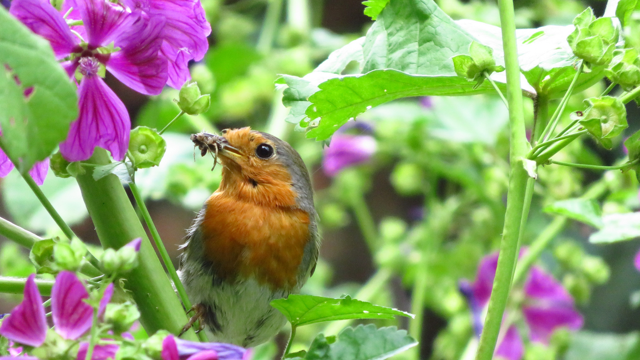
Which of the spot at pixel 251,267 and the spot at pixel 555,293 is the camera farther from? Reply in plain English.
Comparing the spot at pixel 251,267 with the spot at pixel 555,293, the object at greater depth is the spot at pixel 555,293.
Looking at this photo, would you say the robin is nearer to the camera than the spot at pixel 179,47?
No.
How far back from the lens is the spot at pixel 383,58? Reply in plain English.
The image puts the spot at pixel 383,58 at a depth of 366 millimetres.
